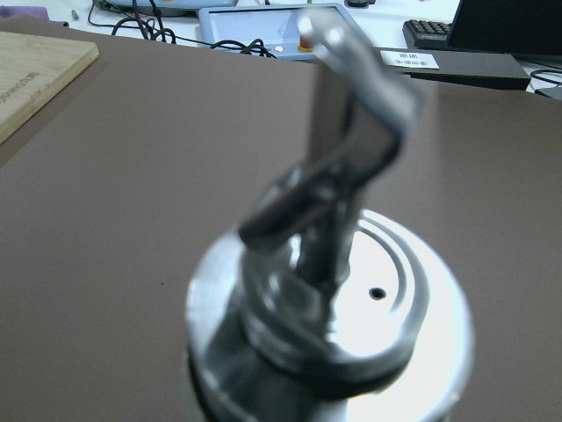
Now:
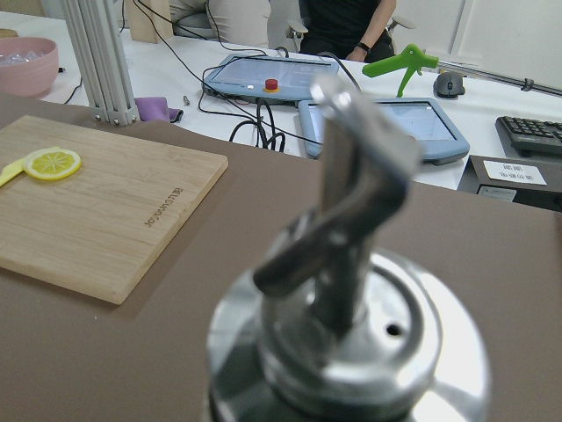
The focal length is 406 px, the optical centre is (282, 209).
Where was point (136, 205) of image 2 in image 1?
out of view
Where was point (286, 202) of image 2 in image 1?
[162, 85]
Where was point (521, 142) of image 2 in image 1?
[424, 40]
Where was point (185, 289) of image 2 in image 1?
[34, 166]
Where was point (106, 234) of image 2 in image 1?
out of view
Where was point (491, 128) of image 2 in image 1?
[397, 30]
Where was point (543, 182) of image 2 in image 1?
[437, 66]
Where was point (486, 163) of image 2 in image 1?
[382, 52]
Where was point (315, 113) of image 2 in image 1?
[217, 20]
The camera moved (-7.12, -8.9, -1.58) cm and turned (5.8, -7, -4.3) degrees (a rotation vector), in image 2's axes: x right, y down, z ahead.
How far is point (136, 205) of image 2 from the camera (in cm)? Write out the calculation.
In image 1: out of view, so can't triangulate
Estimated depth ≈ 44.8 cm
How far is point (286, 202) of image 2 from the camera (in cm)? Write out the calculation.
In image 1: (162, 85)
Lens distortion: small
Corrected for the turn = (162, 85) rotated by (-5.8, 7, 4.3) degrees = (224, 125)
Disparity in y = 125 − 202 = -77 px
Pixels from centre = 125 − 209 = -84 px
Depth = (focal length × move down − pixels from centre × move ahead) / disparity = (406 × (-8.9) − (-84) × (-1.58)) / (-77) = (-3613.4 − 132.72) / (-77) = -3746.12 / (-77) = 48.7 cm
